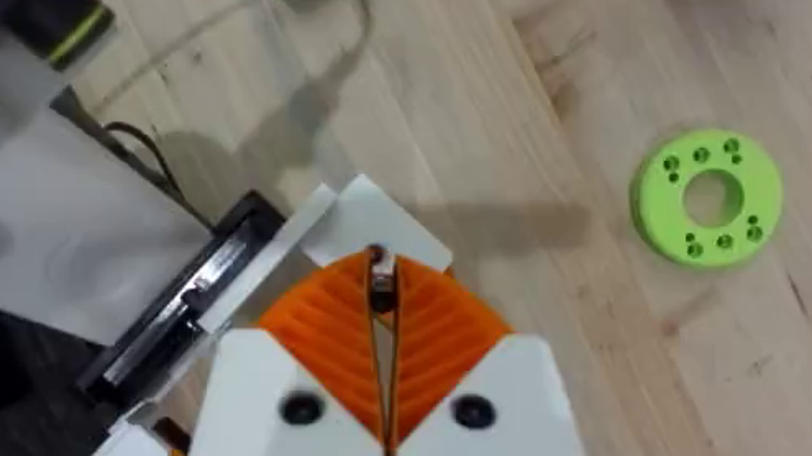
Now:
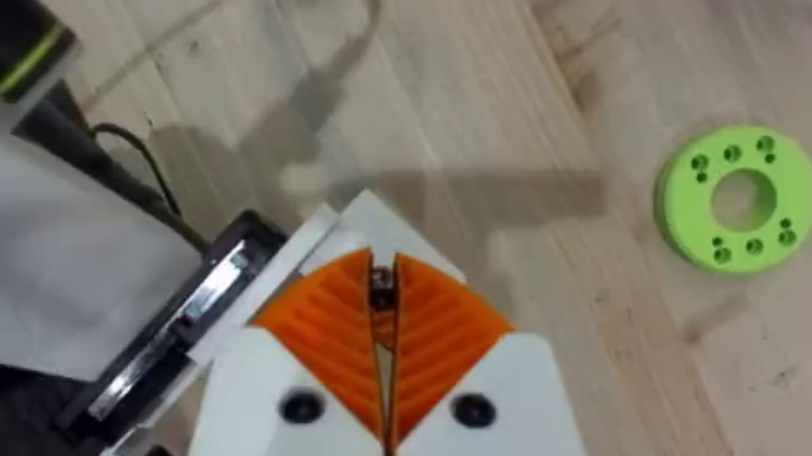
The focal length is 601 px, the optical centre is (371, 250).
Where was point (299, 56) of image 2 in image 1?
[296, 67]
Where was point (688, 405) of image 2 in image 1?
[667, 396]
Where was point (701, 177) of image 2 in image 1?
[673, 177]
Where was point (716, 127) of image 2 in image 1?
[685, 131]
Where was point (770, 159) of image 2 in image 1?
[736, 161]
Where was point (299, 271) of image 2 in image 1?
[300, 247]
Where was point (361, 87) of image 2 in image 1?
[354, 95]
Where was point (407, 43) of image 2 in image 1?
[397, 54]
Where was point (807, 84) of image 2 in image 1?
[769, 92]
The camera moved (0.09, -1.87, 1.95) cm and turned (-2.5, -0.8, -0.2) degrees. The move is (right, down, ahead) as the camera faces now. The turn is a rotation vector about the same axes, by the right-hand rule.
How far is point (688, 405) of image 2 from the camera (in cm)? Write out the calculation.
In image 1: (667, 396)
Lens distortion: small
With the camera's turn undone = (667, 396) rotated by (2.5, 0.8, 0.2) degrees = (674, 370)
Disparity in y = 370 - 405 = -35 px
Pixels from centre = 370 - 250 = 120 px
Depth = (focal length · move down - pixels from centre · move ahead) / disparity = (601 · (-1.87) - 120 · 1.95) / (-35) = (-1123.87 - 234) / (-35) = -1357.87 / (-35) = 38.8 cm
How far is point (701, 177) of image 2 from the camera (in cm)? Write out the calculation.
In image 1: (673, 177)
Lens distortion: small
With the camera's turn undone = (673, 177) rotated by (2.5, 0.8, 0.2) degrees = (686, 151)
Disparity in y = 151 - 177 = -26 px
Pixels from centre = 151 - 250 = -99 px
Depth = (focal length · move down - pixels from centre · move ahead) / disparity = (601 · (-1.87) - (-99) · 1.95) / (-26) = (-1123.87 - (-193.05)) / (-26) = -930.82 / (-26) = 35.8 cm
